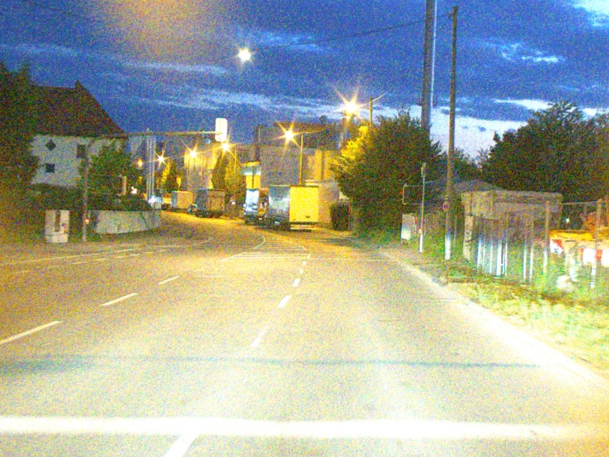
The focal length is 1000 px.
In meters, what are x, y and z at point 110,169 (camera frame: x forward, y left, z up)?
(60.81, 11.54, 3.38)

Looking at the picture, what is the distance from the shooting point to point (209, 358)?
11.4 m

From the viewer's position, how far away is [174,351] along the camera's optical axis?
12.0 metres

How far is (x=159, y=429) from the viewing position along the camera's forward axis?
7463 millimetres

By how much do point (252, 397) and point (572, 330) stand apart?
18.7ft

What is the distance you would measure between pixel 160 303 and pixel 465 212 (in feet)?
84.2

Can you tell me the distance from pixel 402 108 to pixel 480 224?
3516 centimetres

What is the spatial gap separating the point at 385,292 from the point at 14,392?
14.7 m

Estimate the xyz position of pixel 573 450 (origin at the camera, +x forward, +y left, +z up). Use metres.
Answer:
(6.94, -1.89, -1.49)

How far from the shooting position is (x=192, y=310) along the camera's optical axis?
1764cm

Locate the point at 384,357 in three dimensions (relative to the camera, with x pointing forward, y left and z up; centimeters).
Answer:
(1158, -93, -142)

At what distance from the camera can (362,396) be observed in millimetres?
8968

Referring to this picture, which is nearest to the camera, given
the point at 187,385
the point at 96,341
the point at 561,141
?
the point at 187,385

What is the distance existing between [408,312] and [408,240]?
121ft

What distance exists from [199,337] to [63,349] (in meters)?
2.02

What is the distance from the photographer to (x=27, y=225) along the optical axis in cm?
4527

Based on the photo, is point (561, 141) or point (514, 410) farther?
point (561, 141)

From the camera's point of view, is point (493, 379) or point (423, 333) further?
point (423, 333)

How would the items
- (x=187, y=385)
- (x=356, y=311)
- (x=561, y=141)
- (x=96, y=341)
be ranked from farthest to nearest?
(x=561, y=141) > (x=356, y=311) > (x=96, y=341) > (x=187, y=385)

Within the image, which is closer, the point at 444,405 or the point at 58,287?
the point at 444,405

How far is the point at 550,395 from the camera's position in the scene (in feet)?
30.0

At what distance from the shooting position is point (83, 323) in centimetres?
1500

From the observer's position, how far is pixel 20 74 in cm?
4929
